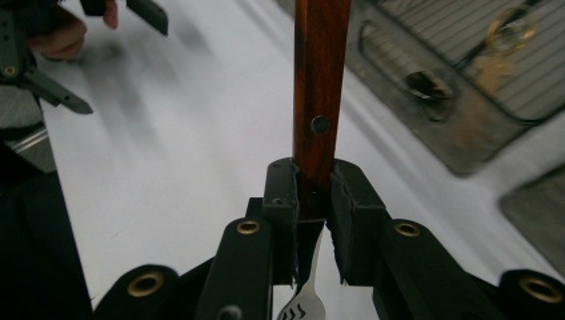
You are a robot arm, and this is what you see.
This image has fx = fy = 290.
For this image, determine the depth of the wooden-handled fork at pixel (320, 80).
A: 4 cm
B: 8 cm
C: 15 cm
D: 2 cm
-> B
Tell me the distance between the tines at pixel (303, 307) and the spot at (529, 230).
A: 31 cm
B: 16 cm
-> B
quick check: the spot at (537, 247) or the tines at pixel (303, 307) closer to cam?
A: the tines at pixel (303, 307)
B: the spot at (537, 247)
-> A
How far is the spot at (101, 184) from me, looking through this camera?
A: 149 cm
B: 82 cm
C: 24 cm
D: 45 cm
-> C
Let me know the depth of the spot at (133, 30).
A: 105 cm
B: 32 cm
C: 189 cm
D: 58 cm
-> B
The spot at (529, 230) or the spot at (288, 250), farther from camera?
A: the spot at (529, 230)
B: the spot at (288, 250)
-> A
